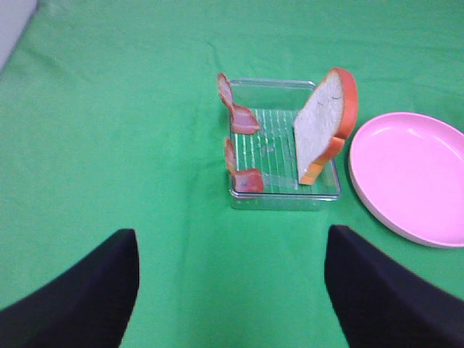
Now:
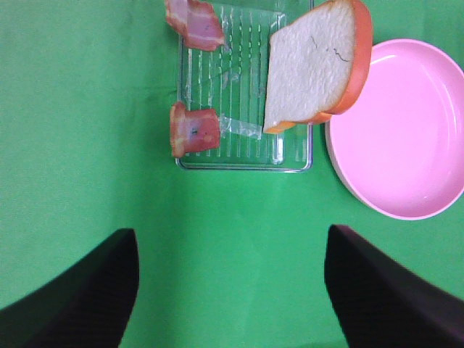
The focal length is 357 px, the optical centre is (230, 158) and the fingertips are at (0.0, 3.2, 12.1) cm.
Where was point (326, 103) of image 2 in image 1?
[334, 128]
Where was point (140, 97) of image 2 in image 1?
[201, 164]
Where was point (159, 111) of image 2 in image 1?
[215, 172]
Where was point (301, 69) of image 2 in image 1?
[315, 124]
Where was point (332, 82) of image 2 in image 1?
[335, 114]
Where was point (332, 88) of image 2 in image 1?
[336, 117]
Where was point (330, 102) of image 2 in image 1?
[336, 126]
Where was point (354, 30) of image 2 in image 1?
[340, 79]
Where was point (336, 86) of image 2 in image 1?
[338, 114]
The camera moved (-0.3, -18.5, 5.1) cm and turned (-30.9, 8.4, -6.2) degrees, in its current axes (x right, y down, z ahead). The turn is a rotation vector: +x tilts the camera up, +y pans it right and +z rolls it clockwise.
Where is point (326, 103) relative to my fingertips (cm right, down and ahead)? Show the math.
Match in image 1: (334, 128)
Lens distortion: small
Corrected for the turn = (334, 128) rotated by (30.9, -8.4, 6.2) degrees = (309, -81)
Disparity in y = -81 - 103 = -184 px
Pixels from centre = -81 - 158 = -239 px
Depth = (focal length * move down - pixels from centre * move ahead) / disparity = (357 * (-18.5) - (-239) * 5.1) / (-184) = (-6604.5 - (-1218.9)) / (-184) = -5385.6 / (-184) = 29.3 cm
Right of the camera = (x - centre x) * depth / focal length = (326 - 230) * 29.3 / 357 = 7.9 cm
Down from the camera = (y - centre y) * depth / focal length = (103 - 158) * 29.3 / 357 = -4.5 cm
Offset = (right, down, depth) - fingertips = (7.9, -4.5, 29.3) - (0.0, 3.2, 12.1) = (7.9, -7.7, 17.2) cm
If I closed now, would that point be between the fingertips? no
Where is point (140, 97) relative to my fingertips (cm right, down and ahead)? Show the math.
Match in image 1: (201, 164)
Lens distortion: small
Corrected for the turn = (201, 164) rotated by (30.9, -8.4, 6.2) degrees = (148, -58)
Disparity in y = -58 - 97 = -155 px
Pixels from centre = -58 - 158 = -216 px
Depth = (focal length * move down - pixels from centre * move ahead) / disparity = (357 * (-18.5) - (-216) * 5.1) / (-155) = (-6604.5 - (-1101.6)) / (-155) = -5502.9 / (-155) = 35.5 cm
Right of the camera = (x - centre x) * depth / focal length = (140 - 230) * 35.5 / 357 = -8.9 cm
Down from the camera = (y - centre y) * depth / focal length = (97 - 158) * 35.5 / 357 = -6.1 cm
Offset = (right, down, depth) - fingertips = (-8.9, -6.1, 35.5) - (0.0, 3.2, 12.1) = (-8.9, -9.3, 23.4) cm
If I closed now, would that point be between the fingertips? no
